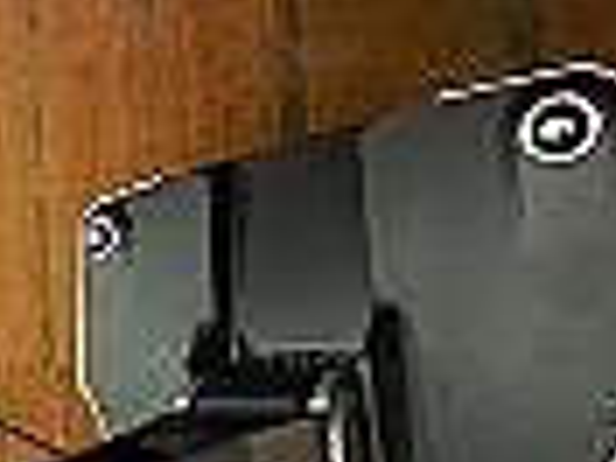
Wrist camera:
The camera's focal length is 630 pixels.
1. Find the depth of point (493, 234). In inches, please. Number only.
21.7
2. I want to know how far point (248, 276) is from the camera. In inches, please. Number only.
27.3
3. Judging by depth only, is point (388, 353) nearer to the viewer than point (150, 297)? Reply YES or NO.
YES
